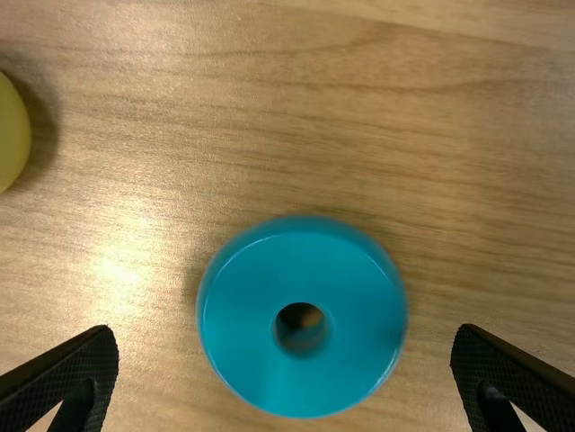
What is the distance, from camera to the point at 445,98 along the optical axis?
0.106 metres

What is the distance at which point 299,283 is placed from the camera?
0.314 ft

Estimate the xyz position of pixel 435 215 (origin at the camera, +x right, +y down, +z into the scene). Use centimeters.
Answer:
(4.9, -0.1, 11.0)

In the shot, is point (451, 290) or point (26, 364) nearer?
point (26, 364)

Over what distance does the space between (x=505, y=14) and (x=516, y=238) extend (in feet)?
0.221

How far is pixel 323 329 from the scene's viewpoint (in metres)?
0.105

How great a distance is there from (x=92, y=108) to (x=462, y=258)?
130 mm

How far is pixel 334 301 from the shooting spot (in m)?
0.096

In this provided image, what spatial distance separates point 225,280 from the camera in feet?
0.319

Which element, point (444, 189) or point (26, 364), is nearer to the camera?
point (26, 364)

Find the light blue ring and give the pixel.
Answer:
(252, 325)

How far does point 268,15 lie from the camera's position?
0.345ft

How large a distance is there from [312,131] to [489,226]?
6.4 centimetres

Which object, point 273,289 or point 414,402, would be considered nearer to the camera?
point 273,289

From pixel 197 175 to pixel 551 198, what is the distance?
0.112m

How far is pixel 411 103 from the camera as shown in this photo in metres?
0.106

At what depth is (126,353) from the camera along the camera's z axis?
4.88 inches

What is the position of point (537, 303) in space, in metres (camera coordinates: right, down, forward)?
(0.083, 0.028, 0.112)
